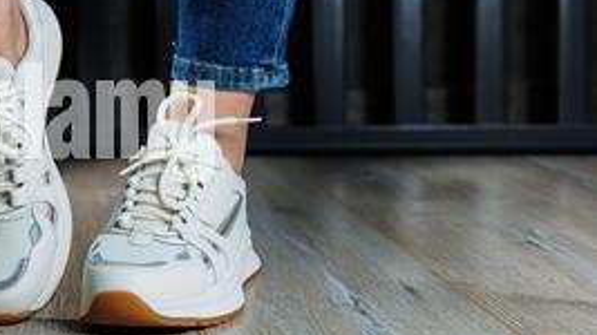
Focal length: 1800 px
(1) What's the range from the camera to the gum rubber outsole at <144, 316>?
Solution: Approximately 1.3 meters.
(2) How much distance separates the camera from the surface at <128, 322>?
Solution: Approximately 1.3 meters.
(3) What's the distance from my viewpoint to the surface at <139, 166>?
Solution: Approximately 1.4 meters.
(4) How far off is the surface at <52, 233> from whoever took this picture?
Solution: Approximately 1.4 meters.
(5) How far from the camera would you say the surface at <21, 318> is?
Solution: Approximately 1.4 meters.
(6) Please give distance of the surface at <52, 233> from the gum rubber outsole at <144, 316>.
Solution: Approximately 0.1 meters.
